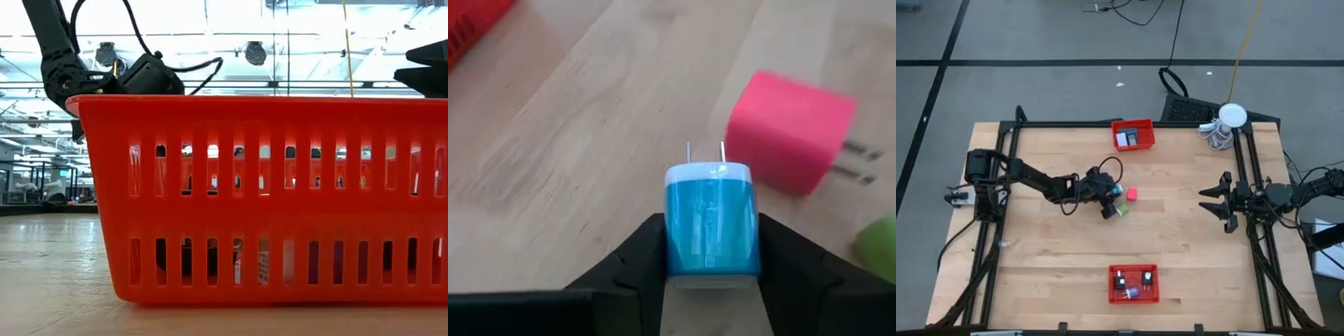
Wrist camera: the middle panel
**Question:** How much deeper does the spot at pixel (507, 164) sit in the image than the small teal plug charger seen at (710, 222)?
A: 5.5 cm
B: 8.1 cm
**Answer:** A

**Question:** Say the depth of the spot at pixel (718, 48).
A: 25.3 cm
B: 12.0 cm
C: 17.4 cm
D: 8.3 cm
**Answer:** C

**Question:** Order the spot at pixel (712, 237) and the spot at pixel (560, 313) by distance to the camera: which is closest?
A: the spot at pixel (712, 237)
B: the spot at pixel (560, 313)
**Answer:** B

**Question:** whether the spot at pixel (747, 272) is farther from the viewer than the pink charger seen at (788, 132)
A: No
B: Yes
**Answer:** A

**Question:** How far apart are the spot at pixel (592, 234) and the spot at pixel (747, 272) in real space, point to point?
A: 24.5 cm
B: 6.6 cm
C: 47.3 cm
D: 12.7 cm
**Answer:** B

**Question:** Can you tell if the spot at pixel (592, 234) is closer to the camera than the spot at pixel (731, 81)?
A: No
B: Yes
**Answer:** B

**Question:** What is the Euclidean distance between the small teal plug charger seen at (710, 222) and the spot at pixel (718, 48)?
A: 25.0 cm
B: 12.3 cm
C: 3.0 cm
D: 6.1 cm
**Answer:** B

